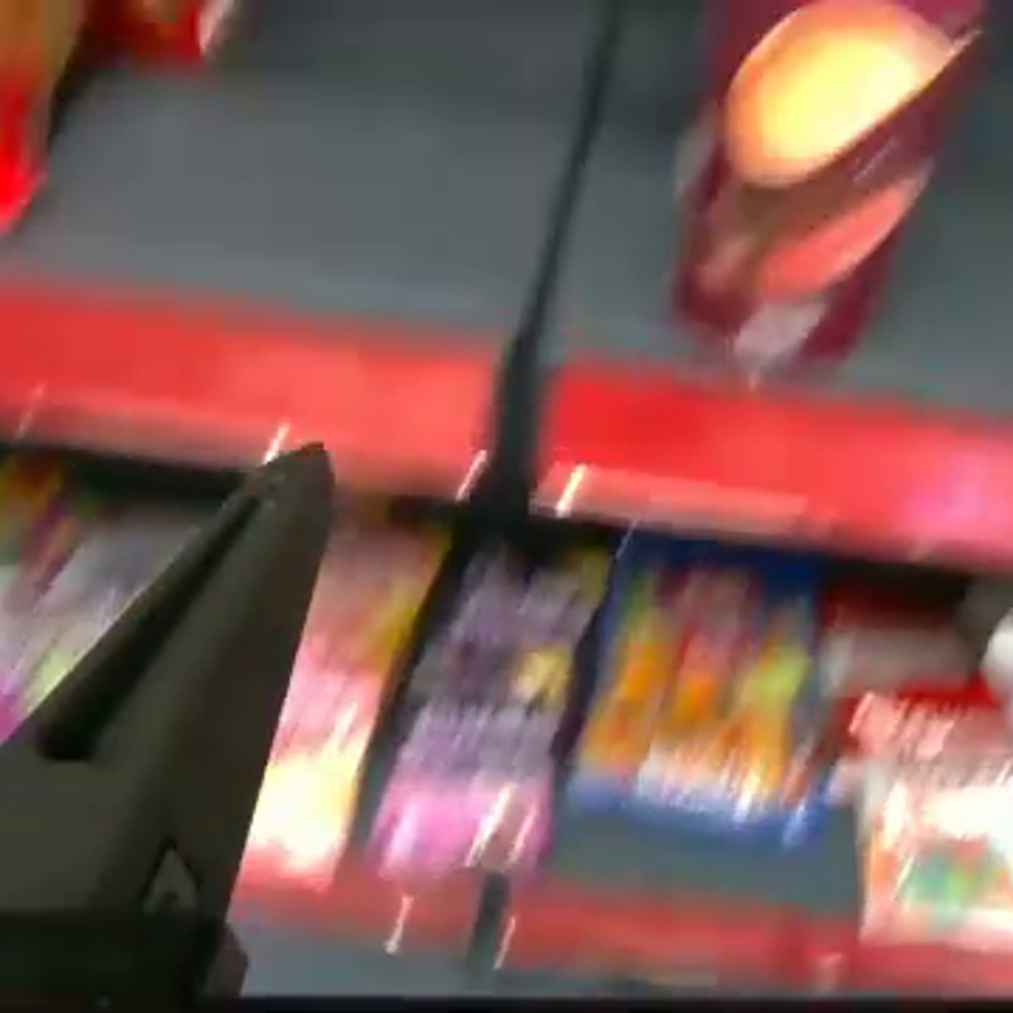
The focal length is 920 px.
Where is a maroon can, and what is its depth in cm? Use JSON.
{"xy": [837, 71], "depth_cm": 21.9}
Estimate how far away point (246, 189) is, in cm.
32.1
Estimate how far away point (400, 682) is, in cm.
65.9
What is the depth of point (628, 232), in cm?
32.7
